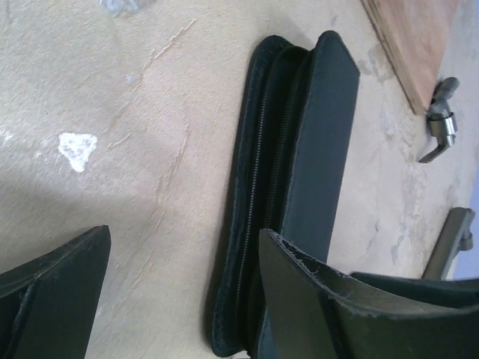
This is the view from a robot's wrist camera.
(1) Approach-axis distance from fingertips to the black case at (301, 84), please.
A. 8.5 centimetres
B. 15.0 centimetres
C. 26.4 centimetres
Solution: A
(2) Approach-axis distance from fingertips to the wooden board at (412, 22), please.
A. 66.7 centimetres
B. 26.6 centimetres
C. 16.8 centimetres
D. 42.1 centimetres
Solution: B
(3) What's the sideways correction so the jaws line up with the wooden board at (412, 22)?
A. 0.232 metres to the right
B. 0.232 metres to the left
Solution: A
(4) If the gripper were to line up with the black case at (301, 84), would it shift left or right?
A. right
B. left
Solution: A
